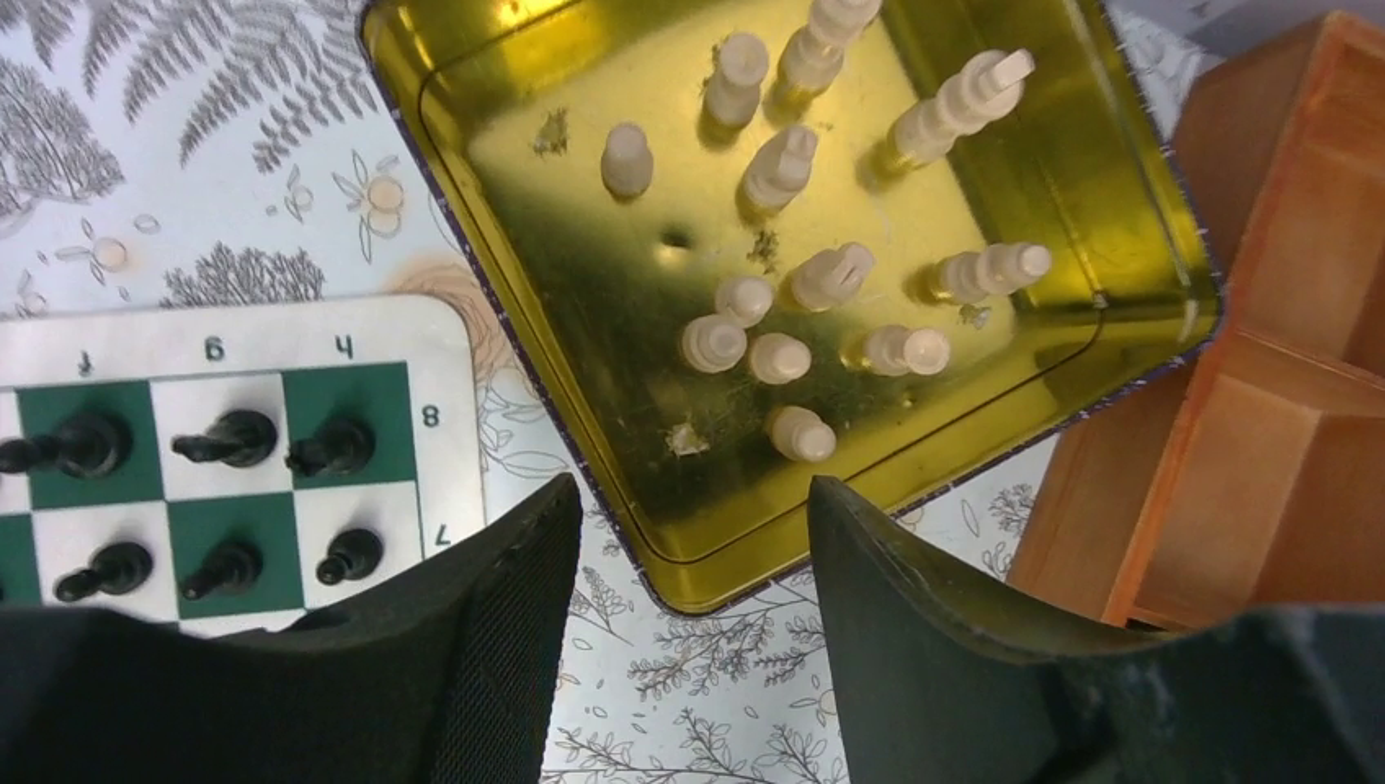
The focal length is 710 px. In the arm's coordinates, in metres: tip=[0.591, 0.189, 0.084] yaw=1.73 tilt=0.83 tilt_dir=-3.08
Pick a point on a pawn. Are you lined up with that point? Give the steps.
Pawn: at (118, 570)
Going straight down, the gripper lands at: (674, 446)
Offset right in the image ≈ -0.163 m
Offset up in the image ≈ -0.033 m
Image right, in the arm's axes = (cos(yaw), sin(yaw)) = (cos(1.73), sin(1.73)) = (-0.159, 0.987)
Image up, in the arm's axes = (-sin(yaw), cos(yaw)) = (-0.987, -0.159)
Move = offset right × image right + offset up × image up = -0.163 × (-0.159, 0.987) + (-0.033) × (-0.987, -0.159) = (0.058, -0.156) m
Goal = tip + move = (0.591, 0.189) + (0.058, -0.156) = (0.649, 0.033) m
Length of the move = √(0.058² + (-0.156)²) = 0.166 m
Lined up (within 0.02 m)? 0.166 ≥ 0.02, so no
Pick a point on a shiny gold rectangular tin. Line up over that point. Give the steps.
Shiny gold rectangular tin: at (512, 74)
Going straight down, the gripper lands at: (674, 446)
Offset right in the image ≈ -0.049 m
Offset up in the image ≈ 0.114 m
Image right, in the arm's axes = (cos(yaw), sin(yaw)) = (cos(1.73), sin(1.73)) = (-0.159, 0.987)
Image up, in the arm's axes = (-sin(yaw), cos(yaw)) = (-0.987, -0.159)
Move = offset right × image right + offset up × image up = -0.049 × (-0.159, 0.987) + 0.114 × (-0.987, -0.159) = (-0.105, -0.066) m
Goal = tip + move = (0.591, 0.189) + (-0.105, -0.066) = (0.486, 0.123) m
Length of the move = √((-0.105)² + (-0.066)²) = 0.124 m
Already lined up (within 0.02 m)? 0.124 ≥ 0.02, so no
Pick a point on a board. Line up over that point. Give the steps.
Board: at (358, 358)
Going straight down, the gripper lands at: (674, 446)
Offset right in the image ≈ -0.097 m
Offset up in the image ≈ 0.029 m
Image right, in the arm's axes = (cos(yaw), sin(yaw)) = (cos(1.73), sin(1.73)) = (-0.159, 0.987)
Image up, in the arm's axes = (-sin(yaw), cos(yaw)) = (-0.987, -0.159)
Move = offset right × image right + offset up × image up = -0.097 × (-0.159, 0.987) + 0.029 × (-0.987, -0.159) = (-0.013, -0.100) m
Goal = tip + move = (0.591, 0.189) + (-0.013, -0.100) = (0.578, 0.089) m
Length of the move = √((-0.013)² + (-0.100)²) = 0.101 m
Already lined up (within 0.02 m)? 0.101 ≥ 0.02, so no
